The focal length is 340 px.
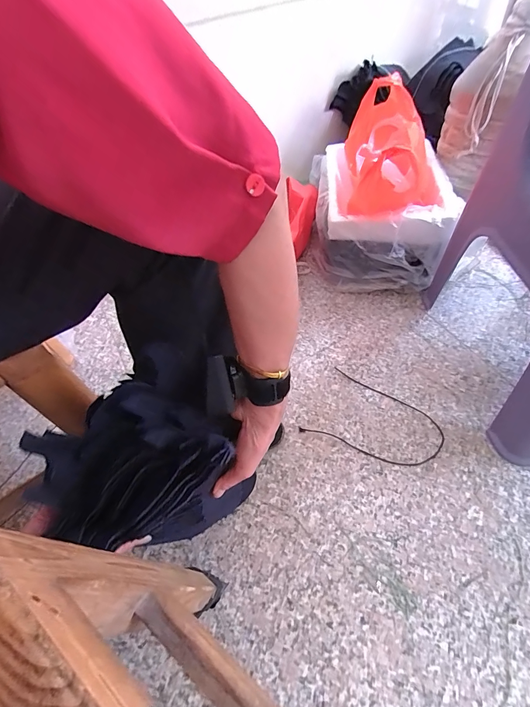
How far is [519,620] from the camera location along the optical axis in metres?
0.391

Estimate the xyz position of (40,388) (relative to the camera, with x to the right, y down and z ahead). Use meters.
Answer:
(-0.270, 0.045, 0.447)

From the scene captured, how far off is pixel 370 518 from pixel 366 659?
0.166 metres

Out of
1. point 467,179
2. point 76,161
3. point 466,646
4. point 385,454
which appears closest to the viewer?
point 76,161

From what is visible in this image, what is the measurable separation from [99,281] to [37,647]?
0.284 meters

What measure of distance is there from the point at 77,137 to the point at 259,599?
20.80 inches

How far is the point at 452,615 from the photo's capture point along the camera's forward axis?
0.408m

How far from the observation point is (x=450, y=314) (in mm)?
708

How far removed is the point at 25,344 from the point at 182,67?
1.009 feet

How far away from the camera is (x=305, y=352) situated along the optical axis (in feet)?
2.306

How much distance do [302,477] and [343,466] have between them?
0.069 metres

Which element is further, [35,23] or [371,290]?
[371,290]

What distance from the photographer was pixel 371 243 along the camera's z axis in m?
0.678

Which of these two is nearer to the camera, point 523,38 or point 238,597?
point 238,597

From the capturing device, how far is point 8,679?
4.42 inches

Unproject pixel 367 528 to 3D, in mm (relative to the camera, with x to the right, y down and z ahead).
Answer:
(156, 264, 488)

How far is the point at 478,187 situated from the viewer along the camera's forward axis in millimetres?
541

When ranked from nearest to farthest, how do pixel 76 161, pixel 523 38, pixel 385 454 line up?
pixel 76 161, pixel 385 454, pixel 523 38

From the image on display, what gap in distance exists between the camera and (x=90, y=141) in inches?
6.56

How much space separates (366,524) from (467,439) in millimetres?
226

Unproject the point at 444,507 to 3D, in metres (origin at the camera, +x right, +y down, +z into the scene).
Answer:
(0.275, 0.236, 0.488)

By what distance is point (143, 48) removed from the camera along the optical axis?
165mm

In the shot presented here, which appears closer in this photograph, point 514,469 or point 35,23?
point 35,23
